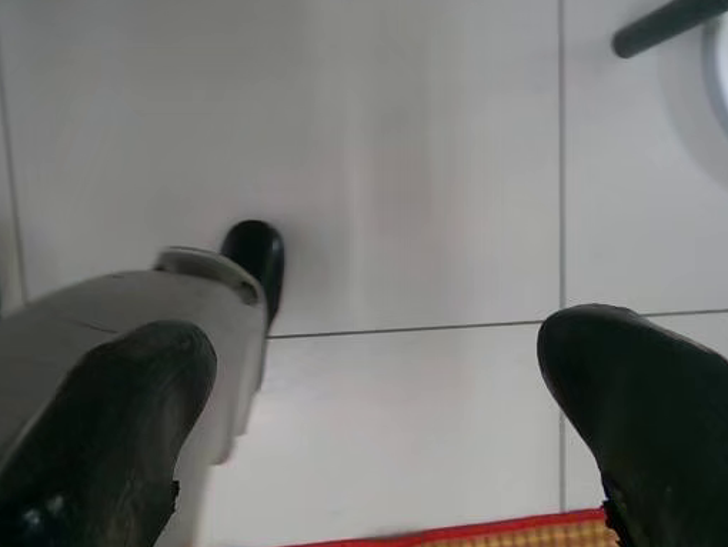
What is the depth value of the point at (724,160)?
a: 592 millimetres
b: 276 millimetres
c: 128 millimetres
a
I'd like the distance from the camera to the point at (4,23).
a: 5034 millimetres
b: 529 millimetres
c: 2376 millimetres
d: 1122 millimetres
b
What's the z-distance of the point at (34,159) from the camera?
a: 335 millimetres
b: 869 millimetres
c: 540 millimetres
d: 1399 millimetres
c
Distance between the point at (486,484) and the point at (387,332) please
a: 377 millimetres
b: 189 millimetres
b
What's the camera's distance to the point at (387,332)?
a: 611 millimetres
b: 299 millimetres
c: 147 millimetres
a
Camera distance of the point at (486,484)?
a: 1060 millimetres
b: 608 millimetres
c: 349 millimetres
b
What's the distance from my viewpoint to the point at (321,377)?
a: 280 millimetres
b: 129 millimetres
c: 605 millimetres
c
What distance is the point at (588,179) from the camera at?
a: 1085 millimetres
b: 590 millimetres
b
